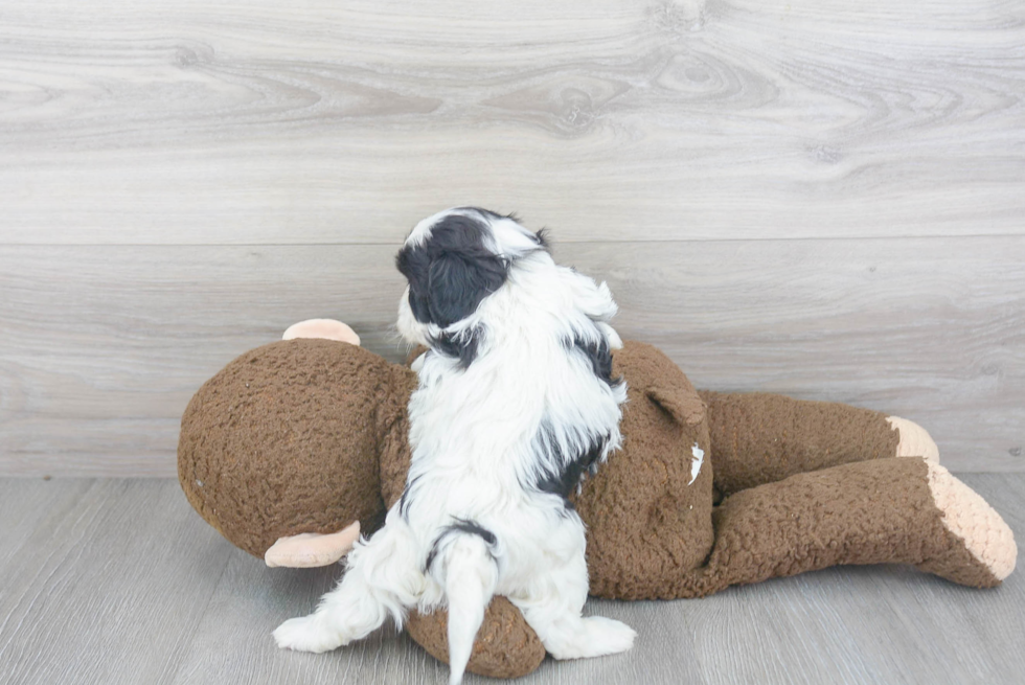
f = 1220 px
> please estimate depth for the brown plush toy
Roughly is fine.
873mm
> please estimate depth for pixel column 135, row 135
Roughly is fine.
995mm
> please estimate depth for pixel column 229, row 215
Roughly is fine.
1007mm
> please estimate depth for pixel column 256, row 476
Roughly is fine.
863mm
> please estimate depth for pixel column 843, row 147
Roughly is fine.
994mm
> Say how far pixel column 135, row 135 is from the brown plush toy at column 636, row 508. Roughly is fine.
503mm
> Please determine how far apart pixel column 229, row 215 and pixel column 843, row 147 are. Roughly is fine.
505mm
